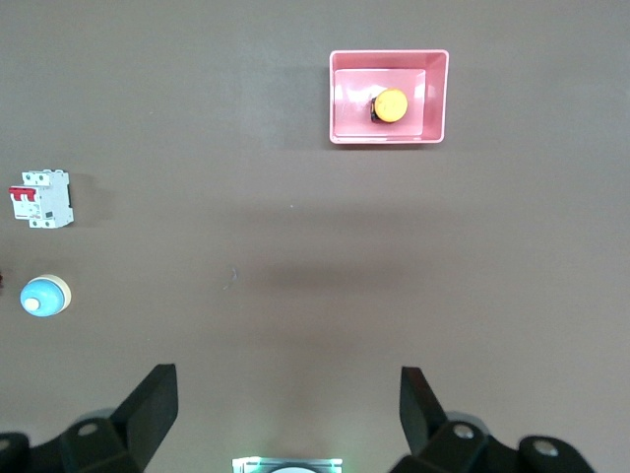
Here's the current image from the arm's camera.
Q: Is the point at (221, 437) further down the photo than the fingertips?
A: yes
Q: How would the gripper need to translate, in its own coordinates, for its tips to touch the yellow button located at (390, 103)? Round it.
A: right by 4 inches, then up by 7 inches, then forward by 12 inches
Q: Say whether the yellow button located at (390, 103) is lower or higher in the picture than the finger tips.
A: higher
